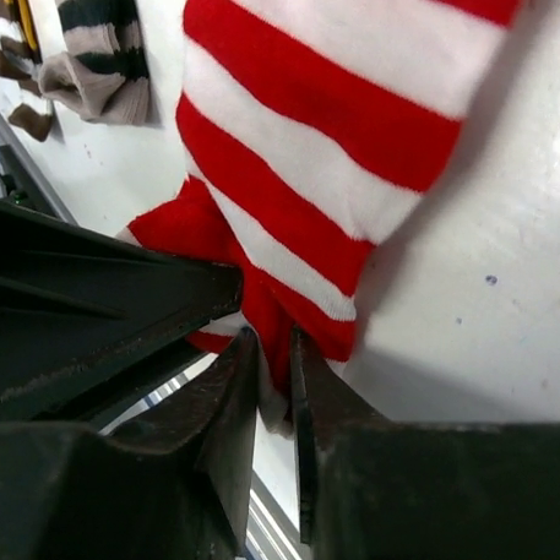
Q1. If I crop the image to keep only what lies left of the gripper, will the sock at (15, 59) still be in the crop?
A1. yes

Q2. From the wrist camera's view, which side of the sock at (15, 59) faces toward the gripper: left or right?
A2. right

